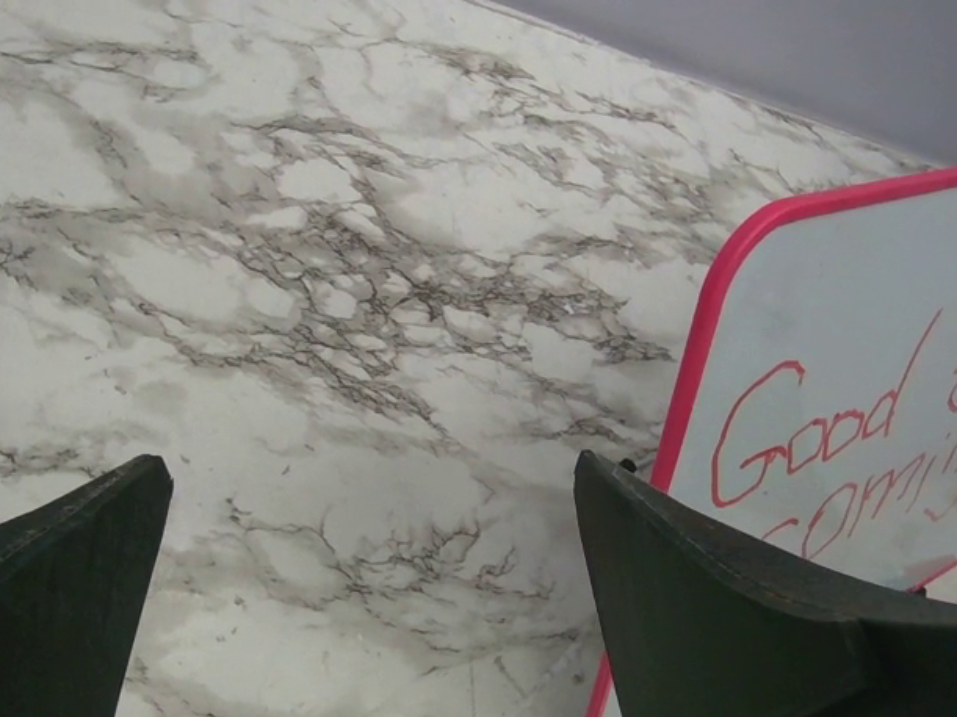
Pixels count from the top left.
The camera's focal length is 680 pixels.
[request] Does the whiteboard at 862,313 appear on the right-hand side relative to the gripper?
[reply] yes
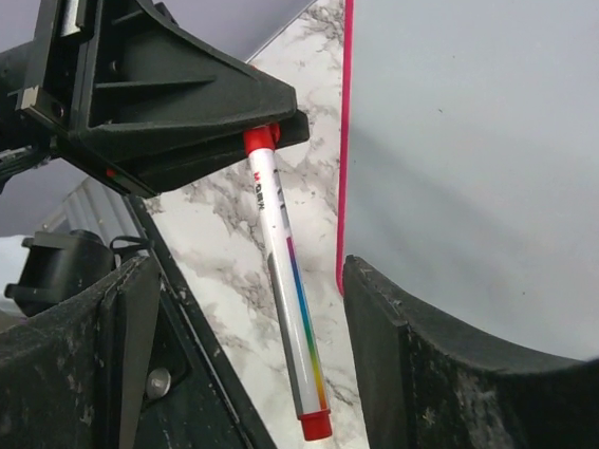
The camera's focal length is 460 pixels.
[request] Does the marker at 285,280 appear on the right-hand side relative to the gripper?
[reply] yes
